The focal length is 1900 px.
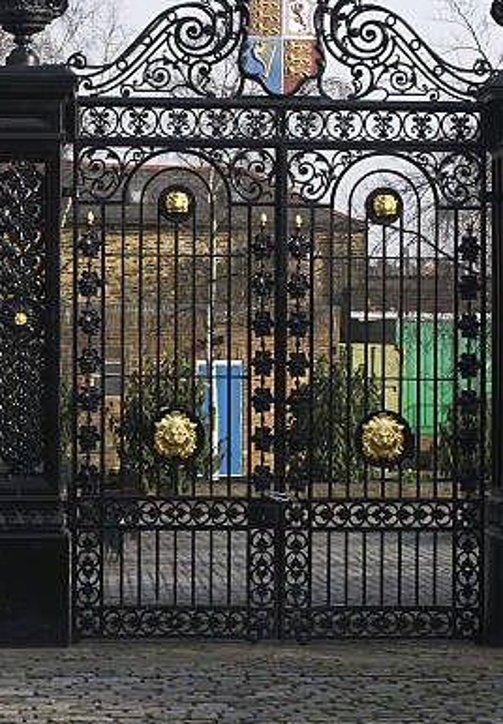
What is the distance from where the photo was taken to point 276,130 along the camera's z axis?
42.3 feet

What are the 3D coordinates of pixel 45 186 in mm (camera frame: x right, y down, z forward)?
(-1363, -1164, 12619)

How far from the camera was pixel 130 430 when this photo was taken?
18.1 meters

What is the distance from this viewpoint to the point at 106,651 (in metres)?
12.4

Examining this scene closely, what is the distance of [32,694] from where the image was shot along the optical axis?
35.2 feet

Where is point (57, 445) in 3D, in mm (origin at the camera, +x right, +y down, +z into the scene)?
(-1287, 553, 12667)

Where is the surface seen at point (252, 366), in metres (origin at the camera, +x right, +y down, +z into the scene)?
(0.01, 0.03, 12.92)

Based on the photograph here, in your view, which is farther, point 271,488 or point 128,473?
point 128,473

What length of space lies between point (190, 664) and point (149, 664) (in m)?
0.26

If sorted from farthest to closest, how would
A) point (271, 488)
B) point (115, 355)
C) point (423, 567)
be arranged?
point (115, 355) > point (423, 567) > point (271, 488)

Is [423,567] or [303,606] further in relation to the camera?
[423,567]

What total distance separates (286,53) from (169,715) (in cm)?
492

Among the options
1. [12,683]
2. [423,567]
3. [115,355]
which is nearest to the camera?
[12,683]

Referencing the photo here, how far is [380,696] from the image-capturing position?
10.7 metres

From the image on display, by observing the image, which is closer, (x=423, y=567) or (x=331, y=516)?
(x=331, y=516)

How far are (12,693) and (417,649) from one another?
3023mm

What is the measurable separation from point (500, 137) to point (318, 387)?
8356mm

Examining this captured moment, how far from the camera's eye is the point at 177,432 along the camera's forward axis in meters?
12.9

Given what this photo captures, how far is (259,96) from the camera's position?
42.3 ft

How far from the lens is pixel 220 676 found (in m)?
11.5

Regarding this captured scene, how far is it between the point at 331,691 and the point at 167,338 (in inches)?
692

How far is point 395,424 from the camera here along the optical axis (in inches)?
508

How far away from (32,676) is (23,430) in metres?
1.92
